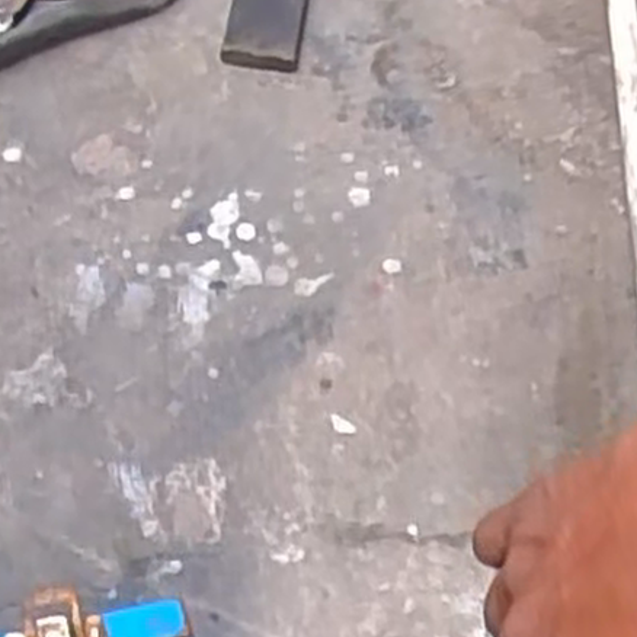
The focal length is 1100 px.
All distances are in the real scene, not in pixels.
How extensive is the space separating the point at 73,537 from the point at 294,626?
0.122 meters

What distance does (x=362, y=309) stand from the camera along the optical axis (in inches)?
26.19

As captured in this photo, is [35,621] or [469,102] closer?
[35,621]

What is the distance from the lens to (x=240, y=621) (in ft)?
1.851

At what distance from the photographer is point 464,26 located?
78.9 cm

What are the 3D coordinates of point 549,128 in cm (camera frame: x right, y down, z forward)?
(14.8, -12.5, 74.9)

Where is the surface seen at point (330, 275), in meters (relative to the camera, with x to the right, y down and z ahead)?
(0.006, -0.026, 0.672)

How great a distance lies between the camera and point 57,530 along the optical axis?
571 mm

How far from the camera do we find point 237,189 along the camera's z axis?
696 mm

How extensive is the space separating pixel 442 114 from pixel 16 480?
370 mm

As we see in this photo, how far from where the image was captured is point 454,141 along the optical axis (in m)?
0.737

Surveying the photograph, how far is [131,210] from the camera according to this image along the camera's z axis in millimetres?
678

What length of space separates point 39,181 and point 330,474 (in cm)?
25.8

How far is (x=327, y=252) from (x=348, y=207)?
37 millimetres

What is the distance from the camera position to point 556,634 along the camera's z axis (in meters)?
0.323

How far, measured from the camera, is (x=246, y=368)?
0.637m

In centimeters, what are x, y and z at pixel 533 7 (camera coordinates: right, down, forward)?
(14.9, -22.0, 80.4)

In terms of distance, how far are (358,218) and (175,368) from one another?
156mm

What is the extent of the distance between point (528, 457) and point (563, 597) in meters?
0.318

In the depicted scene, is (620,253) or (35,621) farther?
(620,253)
